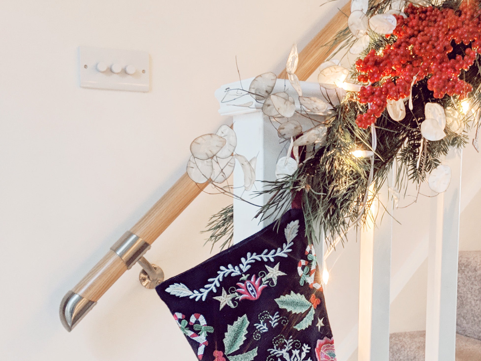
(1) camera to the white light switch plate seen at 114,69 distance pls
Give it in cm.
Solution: Estimated at 167.2 centimetres.
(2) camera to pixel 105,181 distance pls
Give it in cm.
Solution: Estimated at 170.0 centimetres.
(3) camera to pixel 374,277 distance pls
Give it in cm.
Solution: Estimated at 123.4 centimetres.
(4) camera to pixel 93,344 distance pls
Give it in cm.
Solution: Estimated at 172.1 centimetres.
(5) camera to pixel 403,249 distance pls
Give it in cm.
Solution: Estimated at 207.7 centimetres.
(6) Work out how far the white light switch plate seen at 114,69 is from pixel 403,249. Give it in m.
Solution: 0.740 metres
